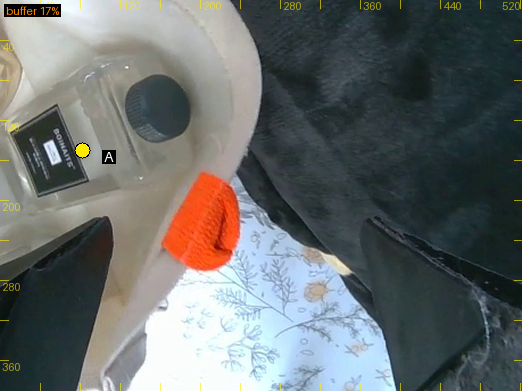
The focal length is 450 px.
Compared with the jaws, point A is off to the left.
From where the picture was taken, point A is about 261 mm away.
